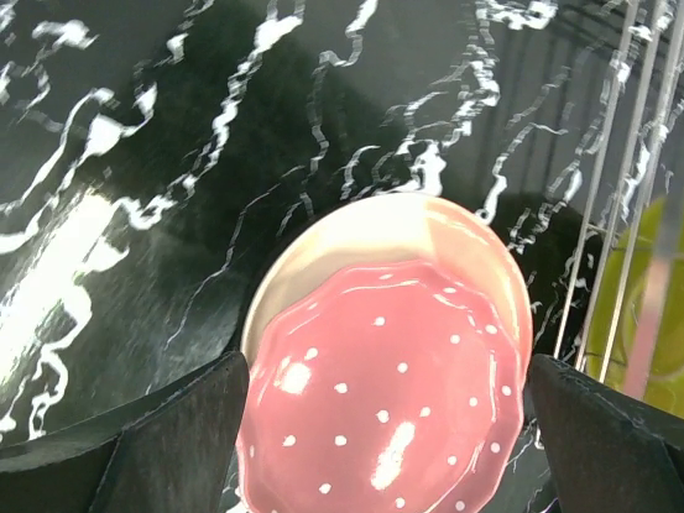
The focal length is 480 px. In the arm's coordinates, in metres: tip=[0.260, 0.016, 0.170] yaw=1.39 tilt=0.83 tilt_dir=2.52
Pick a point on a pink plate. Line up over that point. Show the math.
Pink plate: pixel (384, 417)
Where the gripper would land: (290, 305)
Error right in the picture ≈ 0.060 m
Error up in the picture ≈ -0.078 m
Picture right, in the arm's axes = (cos(yaw), sin(yaw)) = (cos(1.39), sin(1.39)) = (0.180, 0.984)
Picture up, in the arm's axes = (-sin(yaw), cos(yaw)) = (-0.984, 0.180)
Move = error right × picture right + error up × picture up = 0.060 × (0.180, 0.984) + (-0.078) × (-0.984, 0.180) = (0.088, 0.045) m
New position = tip + move = (0.260, 0.016) + (0.088, 0.045) = (0.348, 0.061) m
Length of the move = √(0.088² + 0.045²) = 0.099 m
Lined up to begin with (within 0.02 m)? 0.099 ≥ 0.02, so no
